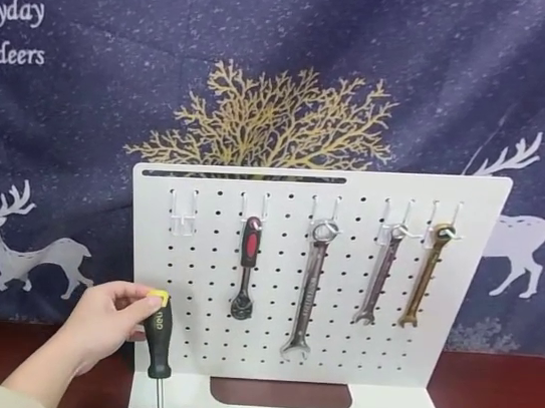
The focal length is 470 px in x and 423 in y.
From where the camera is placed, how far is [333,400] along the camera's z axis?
61.5 centimetres

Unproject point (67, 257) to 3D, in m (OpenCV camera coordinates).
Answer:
(-0.271, 0.077, 0.586)

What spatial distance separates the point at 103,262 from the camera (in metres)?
0.588

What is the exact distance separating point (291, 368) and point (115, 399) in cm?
23.8

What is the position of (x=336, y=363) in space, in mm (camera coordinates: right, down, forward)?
(85, 237, 634)

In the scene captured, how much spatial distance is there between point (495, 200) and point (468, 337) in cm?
29.6

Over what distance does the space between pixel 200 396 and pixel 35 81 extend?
1.521 ft

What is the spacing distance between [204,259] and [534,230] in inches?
16.62

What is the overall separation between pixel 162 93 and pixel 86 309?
24.2 centimetres

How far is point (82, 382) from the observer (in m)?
0.565

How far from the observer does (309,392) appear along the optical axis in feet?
2.055

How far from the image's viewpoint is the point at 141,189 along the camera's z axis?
512mm

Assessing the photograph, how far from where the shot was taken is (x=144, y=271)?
550 mm

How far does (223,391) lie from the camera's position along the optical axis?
604mm

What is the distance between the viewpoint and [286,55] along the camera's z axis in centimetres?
47.6

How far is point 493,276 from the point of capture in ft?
2.313

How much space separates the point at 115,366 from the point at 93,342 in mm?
250

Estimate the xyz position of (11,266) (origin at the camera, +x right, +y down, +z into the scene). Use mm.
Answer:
(-334, 86, 551)
